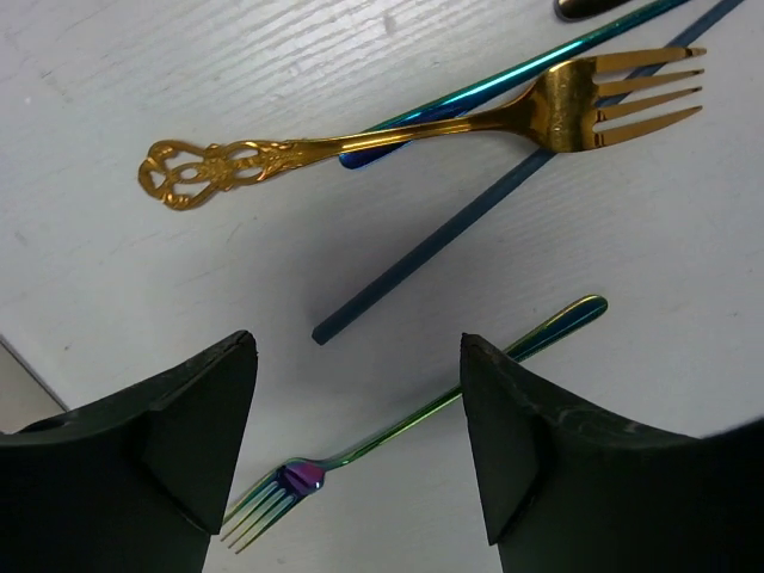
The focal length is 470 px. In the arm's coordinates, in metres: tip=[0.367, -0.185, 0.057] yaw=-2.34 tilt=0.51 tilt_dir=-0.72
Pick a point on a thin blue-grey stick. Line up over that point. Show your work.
Thin blue-grey stick: at (356, 303)
Where the gripper would land: (364, 289)
Gap right in the image ≈ -0.004 m
Gap up in the image ≈ -0.006 m
Image right, in the arm's axes = (cos(yaw), sin(yaw)) = (cos(-2.34), sin(-2.34)) = (-0.696, -0.718)
Image up, in the arm's axes = (-sin(yaw), cos(yaw)) = (0.718, -0.696)
Move = gap right × image right + gap up × image up = -0.004 × (-0.696, -0.718) + (-0.006) × (0.718, -0.696) = (-0.002, 0.007) m
Target = tip + move = (0.367, -0.185) + (-0.002, 0.007) = (0.365, -0.178) m
Distance to move = √((-0.002)² + 0.007²) = 0.007 m
Lined up before the move (within 0.02 m)? 0.007 < 0.02, so yes
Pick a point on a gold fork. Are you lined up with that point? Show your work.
Gold fork: at (555, 114)
Where the gripper would land: (364, 289)
Gap right in the image ≈ 0.061 m
Gap up in the image ≈ 0.068 m
Image right, in the arm's axes = (cos(yaw), sin(yaw)) = (cos(-2.34), sin(-2.34)) = (-0.696, -0.718)
Image up, in the arm's axes = (-sin(yaw), cos(yaw)) = (0.718, -0.696)
Move = gap right × image right + gap up × image up = 0.061 × (-0.696, -0.718) + 0.068 × (0.718, -0.696) = (0.006, -0.091) m
Target = tip + move = (0.367, -0.185) + (0.006, -0.091) = (0.373, -0.276) m
Distance to move = √(0.006² + (-0.091)²) = 0.091 m
Lined up (within 0.02 m)? 0.091 ≥ 0.02, so no
